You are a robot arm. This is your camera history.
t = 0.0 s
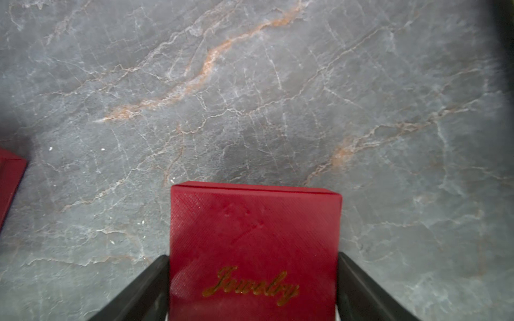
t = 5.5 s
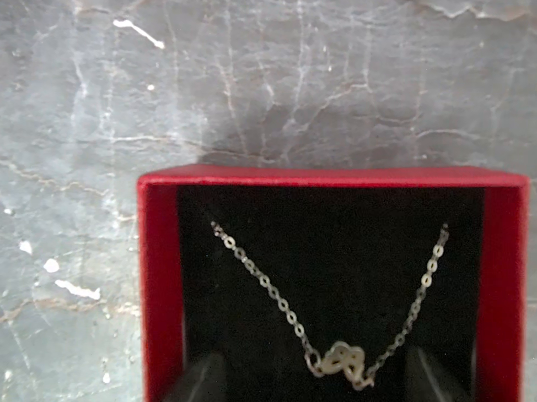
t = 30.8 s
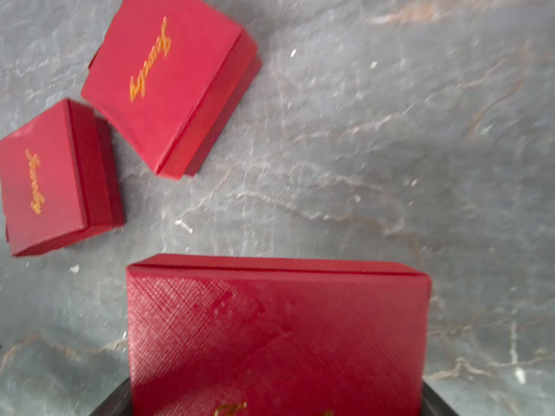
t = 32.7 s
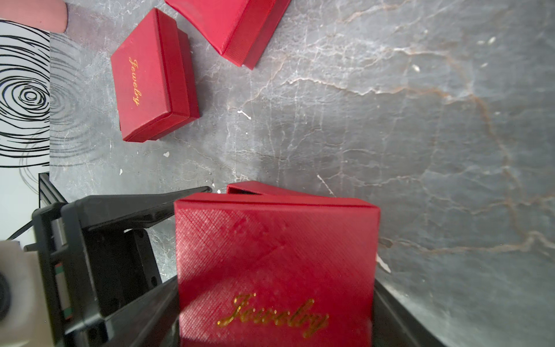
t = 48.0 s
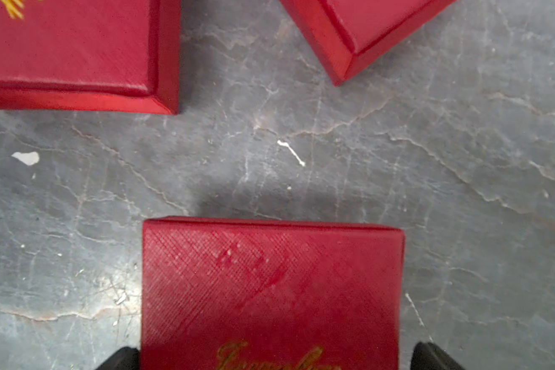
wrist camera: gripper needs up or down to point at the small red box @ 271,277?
up
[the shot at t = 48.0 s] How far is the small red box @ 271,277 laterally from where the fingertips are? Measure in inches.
0.1 to the left
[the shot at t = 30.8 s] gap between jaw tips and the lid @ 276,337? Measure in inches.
1.2
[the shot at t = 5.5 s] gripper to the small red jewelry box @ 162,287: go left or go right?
left
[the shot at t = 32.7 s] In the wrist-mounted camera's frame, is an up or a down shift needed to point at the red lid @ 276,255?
up
